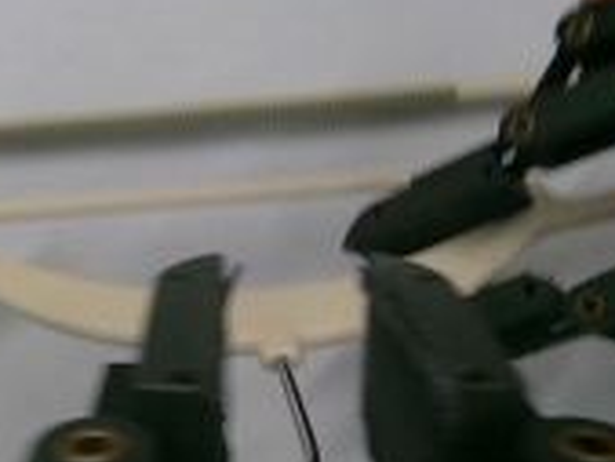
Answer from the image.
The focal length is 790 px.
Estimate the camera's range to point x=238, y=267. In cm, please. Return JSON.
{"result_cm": 22.2}

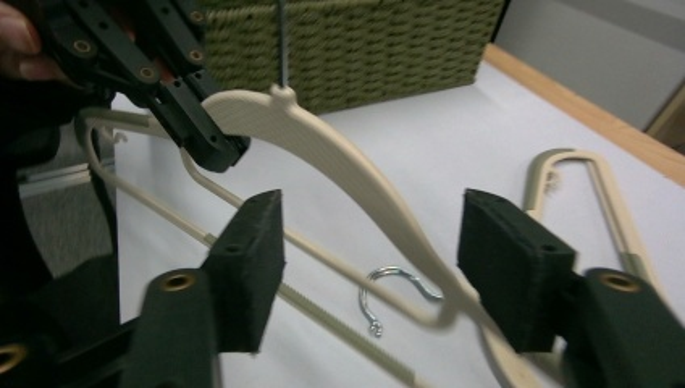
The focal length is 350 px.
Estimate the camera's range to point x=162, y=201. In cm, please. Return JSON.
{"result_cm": 30.1}

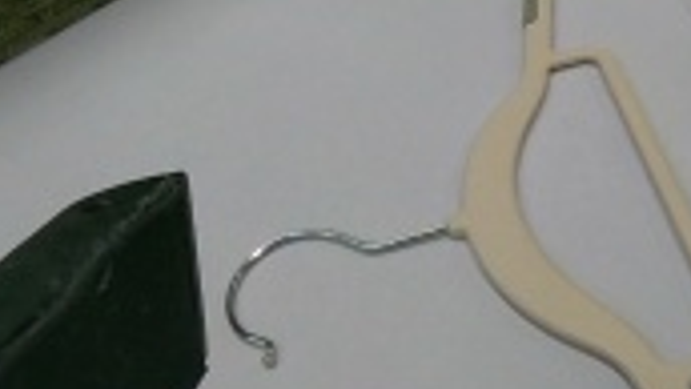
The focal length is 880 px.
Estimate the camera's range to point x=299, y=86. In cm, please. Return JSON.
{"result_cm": 37.1}

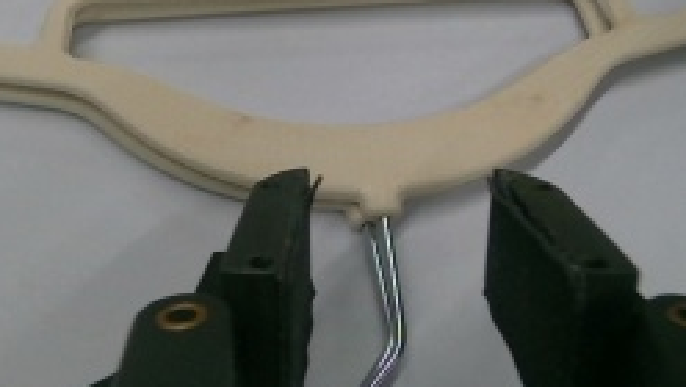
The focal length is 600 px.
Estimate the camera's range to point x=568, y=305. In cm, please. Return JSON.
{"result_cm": 7.3}

